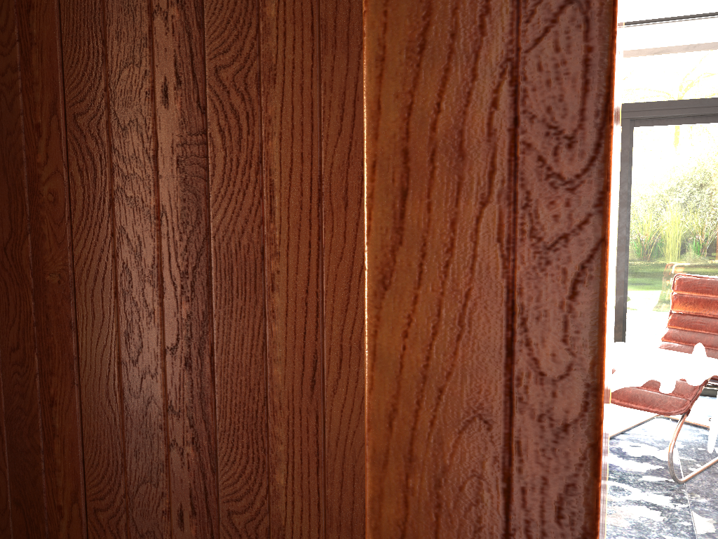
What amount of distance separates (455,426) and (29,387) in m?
1.30

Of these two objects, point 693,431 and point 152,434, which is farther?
point 693,431

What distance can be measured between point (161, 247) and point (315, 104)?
426 mm

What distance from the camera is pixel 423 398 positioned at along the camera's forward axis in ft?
1.34

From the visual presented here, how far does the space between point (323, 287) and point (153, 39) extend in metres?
0.58

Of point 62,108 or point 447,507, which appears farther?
point 62,108

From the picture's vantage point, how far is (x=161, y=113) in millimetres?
1195

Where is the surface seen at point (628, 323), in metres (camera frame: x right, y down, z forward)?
(1.96, 0.39, 4.52)

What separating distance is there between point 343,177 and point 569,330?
73cm

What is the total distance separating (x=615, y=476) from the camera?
3.05 meters

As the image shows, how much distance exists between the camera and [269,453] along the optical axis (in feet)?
3.85

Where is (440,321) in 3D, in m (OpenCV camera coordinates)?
(0.05, 0.03, 0.40)

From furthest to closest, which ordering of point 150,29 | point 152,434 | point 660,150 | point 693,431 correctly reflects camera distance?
point 660,150, point 693,431, point 152,434, point 150,29

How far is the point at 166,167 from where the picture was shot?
1.20 meters

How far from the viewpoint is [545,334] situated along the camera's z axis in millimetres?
375

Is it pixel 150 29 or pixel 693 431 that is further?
pixel 693 431

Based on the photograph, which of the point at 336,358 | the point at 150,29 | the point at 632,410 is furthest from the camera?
the point at 632,410

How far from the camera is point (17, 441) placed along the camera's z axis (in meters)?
1.44

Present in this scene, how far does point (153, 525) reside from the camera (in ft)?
4.28

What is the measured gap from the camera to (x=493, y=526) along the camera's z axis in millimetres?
399

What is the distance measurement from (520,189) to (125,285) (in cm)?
107

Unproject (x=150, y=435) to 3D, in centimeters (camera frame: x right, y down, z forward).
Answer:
(-43, 34, 128)

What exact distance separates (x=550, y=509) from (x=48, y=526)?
1408 millimetres
